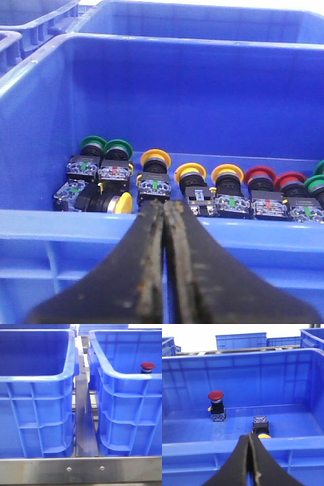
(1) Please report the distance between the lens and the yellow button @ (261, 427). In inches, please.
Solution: 14.0 in
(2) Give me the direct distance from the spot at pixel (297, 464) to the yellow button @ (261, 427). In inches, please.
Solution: 7.7 in
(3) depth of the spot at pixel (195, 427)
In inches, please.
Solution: 16.2 in
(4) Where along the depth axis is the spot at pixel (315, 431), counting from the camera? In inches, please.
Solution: 14.5 in
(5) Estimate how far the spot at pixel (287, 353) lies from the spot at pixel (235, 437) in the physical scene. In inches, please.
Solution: 9.0 in
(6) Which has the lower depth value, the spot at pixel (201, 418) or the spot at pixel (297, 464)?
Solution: the spot at pixel (297, 464)
